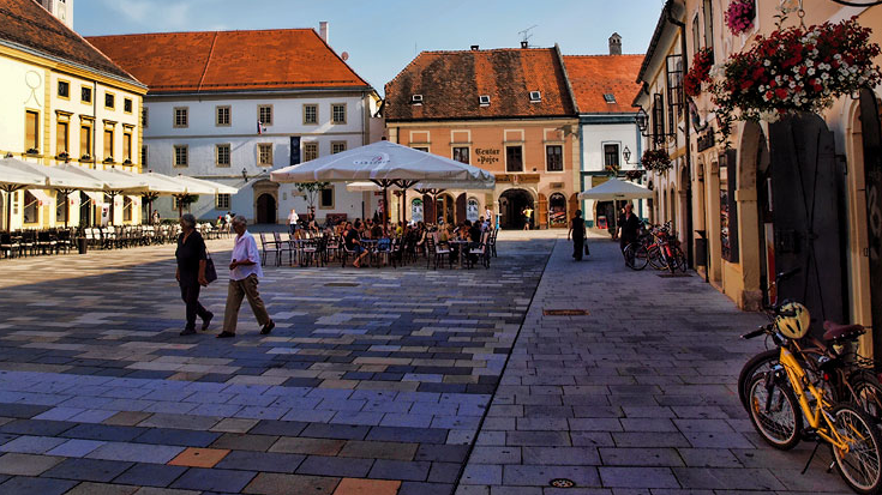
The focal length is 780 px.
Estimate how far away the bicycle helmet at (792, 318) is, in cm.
475.0
